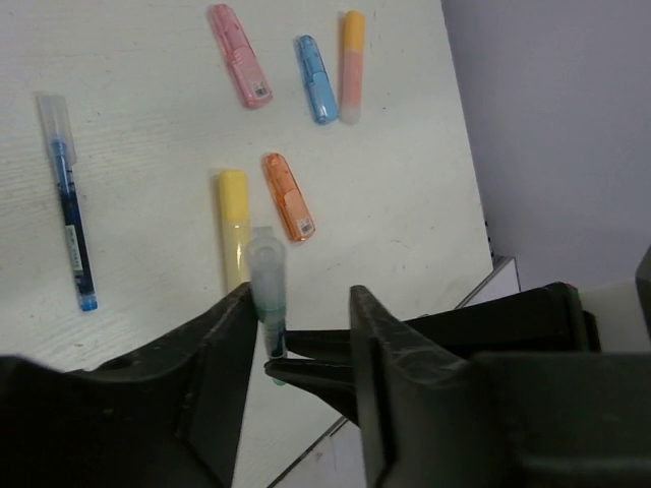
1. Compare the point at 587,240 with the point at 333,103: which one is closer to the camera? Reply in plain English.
The point at 333,103 is the nearer one.
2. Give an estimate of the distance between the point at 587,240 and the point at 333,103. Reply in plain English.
It's about 47.5 cm.
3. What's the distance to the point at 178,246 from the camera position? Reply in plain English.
Roughly 31.1 cm.
